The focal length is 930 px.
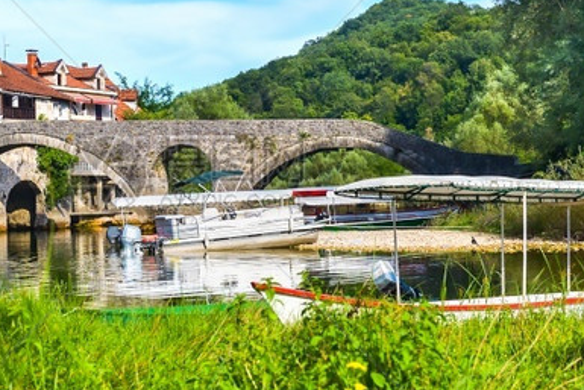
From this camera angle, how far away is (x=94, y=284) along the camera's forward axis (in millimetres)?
19597

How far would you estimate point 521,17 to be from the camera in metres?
31.8

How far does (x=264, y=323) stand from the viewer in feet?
21.5

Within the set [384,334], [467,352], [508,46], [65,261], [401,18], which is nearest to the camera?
[384,334]

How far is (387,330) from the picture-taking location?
438 centimetres

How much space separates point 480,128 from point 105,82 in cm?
3040

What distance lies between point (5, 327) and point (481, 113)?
42.1m

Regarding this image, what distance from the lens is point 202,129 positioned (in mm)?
39891

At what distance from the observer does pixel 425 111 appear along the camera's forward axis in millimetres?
60424

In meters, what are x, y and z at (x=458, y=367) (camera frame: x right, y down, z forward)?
(0.75, 0.78, 4.34)

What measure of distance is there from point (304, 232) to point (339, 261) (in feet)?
20.5

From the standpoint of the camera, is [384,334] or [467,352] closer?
[384,334]

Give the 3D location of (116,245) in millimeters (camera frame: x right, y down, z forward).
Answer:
(-5950, 1697, 30880)

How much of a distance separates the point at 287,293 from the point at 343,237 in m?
23.0

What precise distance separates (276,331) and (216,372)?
2.18 m

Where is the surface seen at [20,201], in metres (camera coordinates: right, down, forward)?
(-12.81, 0.30, 42.63)

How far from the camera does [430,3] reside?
5497 centimetres

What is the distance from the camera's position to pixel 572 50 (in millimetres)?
28497

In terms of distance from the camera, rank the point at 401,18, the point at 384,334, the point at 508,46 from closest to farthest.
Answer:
1. the point at 384,334
2. the point at 508,46
3. the point at 401,18

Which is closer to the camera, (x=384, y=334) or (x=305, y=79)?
(x=384, y=334)

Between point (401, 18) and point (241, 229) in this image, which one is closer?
point (241, 229)

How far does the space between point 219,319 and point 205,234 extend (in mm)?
21458

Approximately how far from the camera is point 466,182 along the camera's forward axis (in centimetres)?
1073
